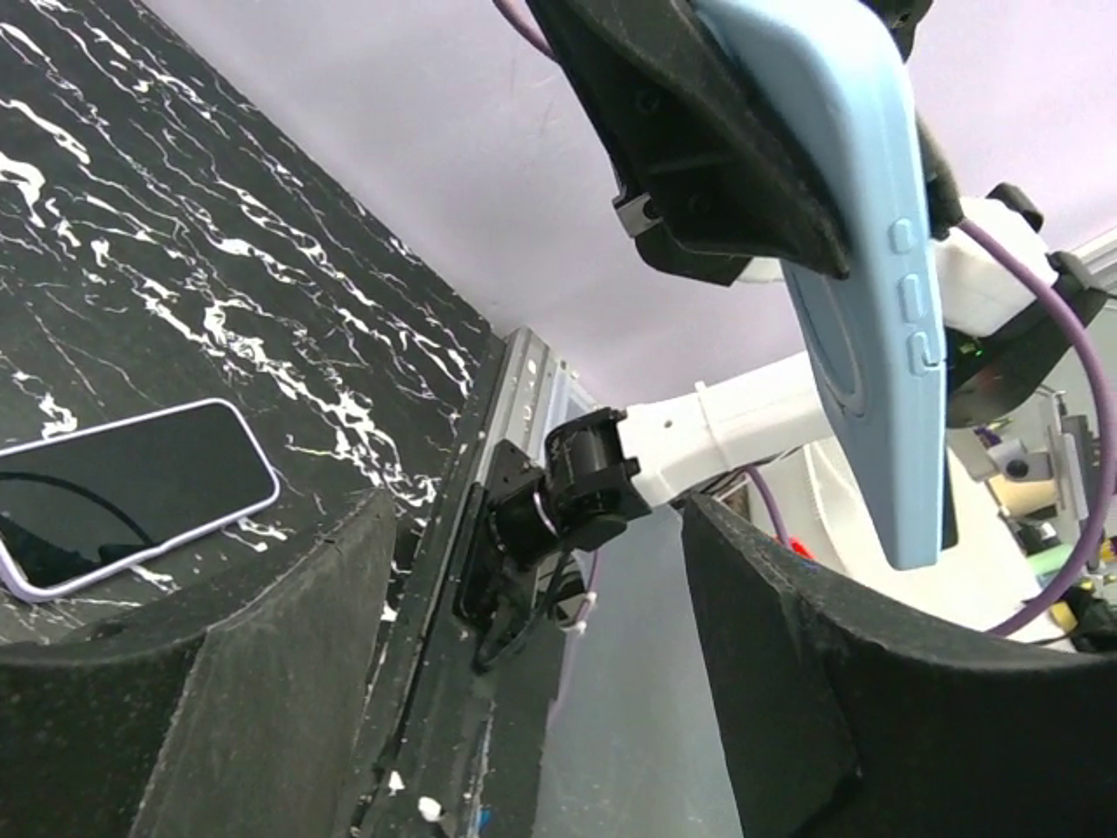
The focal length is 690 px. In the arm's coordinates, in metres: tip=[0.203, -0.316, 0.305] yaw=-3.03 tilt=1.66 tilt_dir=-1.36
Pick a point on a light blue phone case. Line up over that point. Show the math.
Light blue phone case: pixel (824, 61)
Where the gripper would land: (65, 817)
Error right in the image ≈ -0.027 m (as if seen from straight overhead; perspective puts the point's pixel right of the landing spot)
Error up in the image ≈ 0.019 m
Image right, in the arm's axes = (cos(yaw), sin(yaw)) = (cos(-3.03), sin(-3.03)) = (-0.994, -0.111)
Image up, in the arm's axes = (-sin(yaw), cos(yaw)) = (0.111, -0.994)
Move = error right × image right + error up × image up = -0.027 × (-0.994, -0.111) + 0.019 × (0.111, -0.994) = (0.029, -0.016) m
Goal = tip + move = (0.203, -0.316) + (0.029, -0.016) = (0.232, -0.332) m
Length of the move = √(0.029² + (-0.016)²) = 0.033 m
Lined up before moving (within 0.02 m)? 0.033 ≥ 0.02, so no
